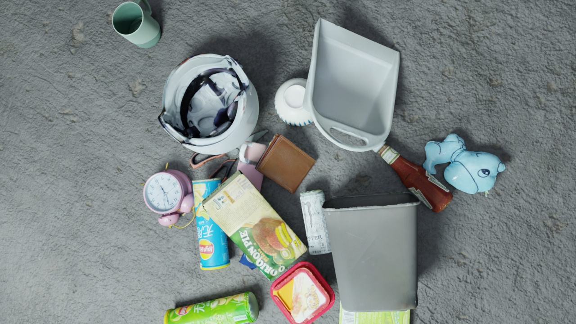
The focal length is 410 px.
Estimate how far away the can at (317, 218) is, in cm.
96.0
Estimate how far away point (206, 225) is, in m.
0.949
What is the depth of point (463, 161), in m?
0.898
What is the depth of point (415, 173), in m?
0.906
